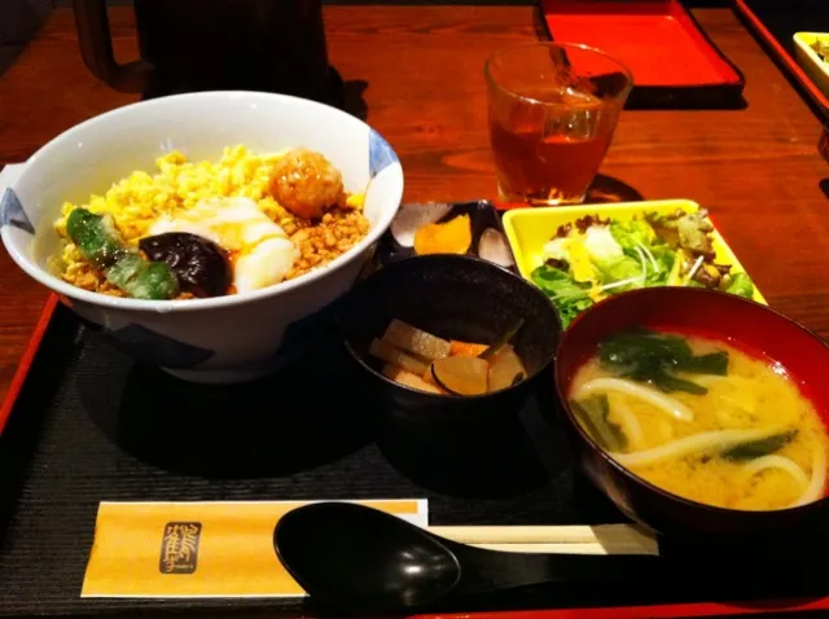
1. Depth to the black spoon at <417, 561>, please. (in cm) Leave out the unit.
41.6
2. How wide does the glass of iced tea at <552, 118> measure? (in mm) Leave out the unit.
87
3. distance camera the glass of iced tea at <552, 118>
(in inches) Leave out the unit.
22.7
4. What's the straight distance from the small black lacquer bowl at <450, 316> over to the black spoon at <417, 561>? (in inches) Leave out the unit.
4.6
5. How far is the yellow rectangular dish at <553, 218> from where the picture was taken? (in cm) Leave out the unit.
56.8
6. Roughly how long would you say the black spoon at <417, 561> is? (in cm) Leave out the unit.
13.9
